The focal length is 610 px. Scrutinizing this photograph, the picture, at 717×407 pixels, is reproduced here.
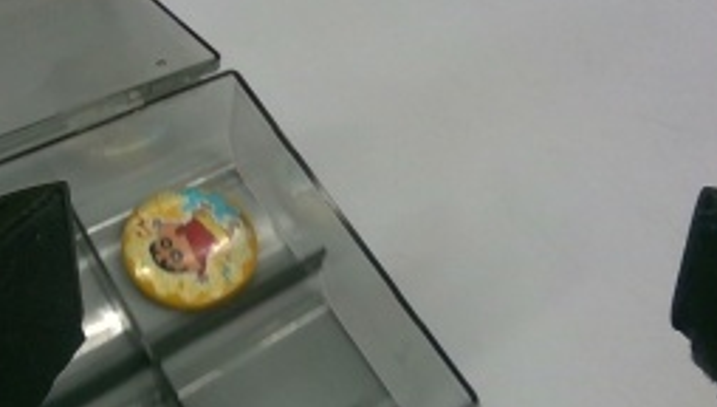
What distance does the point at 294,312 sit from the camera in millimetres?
202

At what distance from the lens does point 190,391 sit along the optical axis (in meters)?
0.185

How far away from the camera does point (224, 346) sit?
0.629 feet

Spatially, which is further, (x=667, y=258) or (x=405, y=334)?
(x=667, y=258)

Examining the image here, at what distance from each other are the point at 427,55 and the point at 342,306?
132 mm

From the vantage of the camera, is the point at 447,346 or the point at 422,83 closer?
the point at 447,346

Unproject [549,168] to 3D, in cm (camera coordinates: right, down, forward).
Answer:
(8.0, -1.5, 26.4)

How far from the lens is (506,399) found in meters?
0.210

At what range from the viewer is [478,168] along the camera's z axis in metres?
0.255

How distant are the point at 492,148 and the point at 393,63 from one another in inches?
2.25

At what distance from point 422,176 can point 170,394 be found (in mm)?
125

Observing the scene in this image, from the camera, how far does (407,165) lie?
0.247 meters

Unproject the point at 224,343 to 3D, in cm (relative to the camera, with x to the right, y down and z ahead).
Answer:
(-4.2, 4.4, 19.2)

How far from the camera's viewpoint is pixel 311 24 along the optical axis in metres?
0.271

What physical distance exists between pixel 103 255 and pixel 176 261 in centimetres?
2.4

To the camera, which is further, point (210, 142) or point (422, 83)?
point (422, 83)

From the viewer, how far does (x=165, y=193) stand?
0.208 meters
